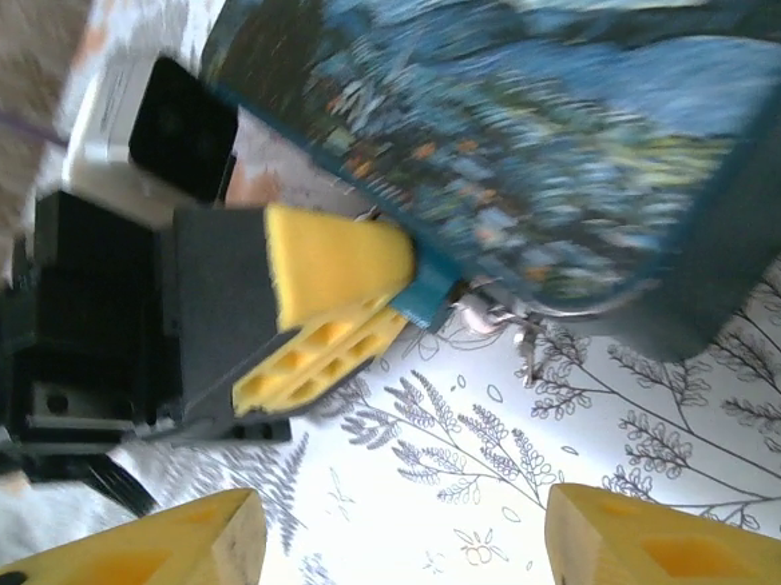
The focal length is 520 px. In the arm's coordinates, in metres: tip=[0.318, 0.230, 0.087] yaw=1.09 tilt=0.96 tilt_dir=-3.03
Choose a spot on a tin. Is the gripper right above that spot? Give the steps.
Tin: pixel (543, 124)
Where the gripper would land: (566, 494)
Gap right in the image ≈ 0.034 m, after correcting for the viewing angle (in raw pixels, the point is left of the landing spot)
Gap up in the image ≈ 0.064 m
Image right, in the arm's axes = (cos(yaw), sin(yaw)) = (cos(1.09), sin(1.09)) = (0.462, 0.887)
Image up, in the arm's axes = (-sin(yaw), cos(yaw)) = (-0.887, 0.462)
Move = gap right × image right + gap up × image up = 0.034 × (0.462, 0.887) + 0.064 × (-0.887, 0.462) = (-0.041, 0.060) m
New position = tip + move = (0.318, 0.230) + (-0.041, 0.060) = (0.277, 0.290) m
Length of the move = √((-0.041)² + 0.060²) = 0.073 m
Lined up (within 0.02 m)? 0.073 ≥ 0.02, so no
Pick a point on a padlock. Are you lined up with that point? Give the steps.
Padlock: pixel (429, 295)
Where the gripper would land: (566, 494)
Gap right in the image ≈ -0.012 m
Gap up in the image ≈ 0.050 m
Image right, in the arm's axes = (cos(yaw), sin(yaw)) = (cos(1.09), sin(1.09)) = (0.462, 0.887)
Image up, in the arm's axes = (-sin(yaw), cos(yaw)) = (-0.887, 0.462)
Move = gap right × image right + gap up × image up = -0.012 × (0.462, 0.887) + 0.050 × (-0.887, 0.462) = (-0.050, 0.012) m
New position = tip + move = (0.318, 0.230) + (-0.050, 0.012) = (0.268, 0.242) m
Length of the move = √((-0.050)² + 0.012²) = 0.051 m
Lined up (within 0.02 m)? 0.051 ≥ 0.02, so no
